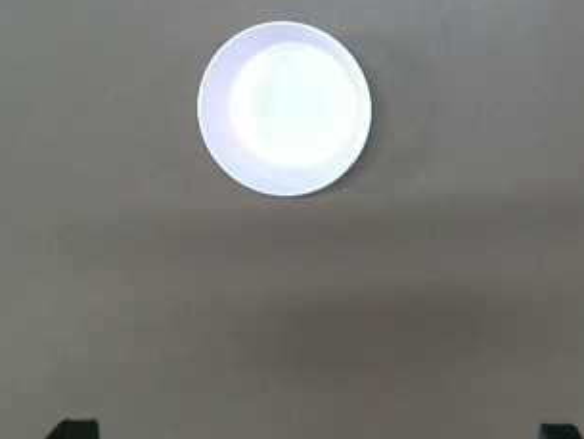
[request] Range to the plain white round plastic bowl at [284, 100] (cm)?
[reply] 54.7 cm
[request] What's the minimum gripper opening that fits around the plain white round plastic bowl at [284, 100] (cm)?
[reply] 12.3 cm
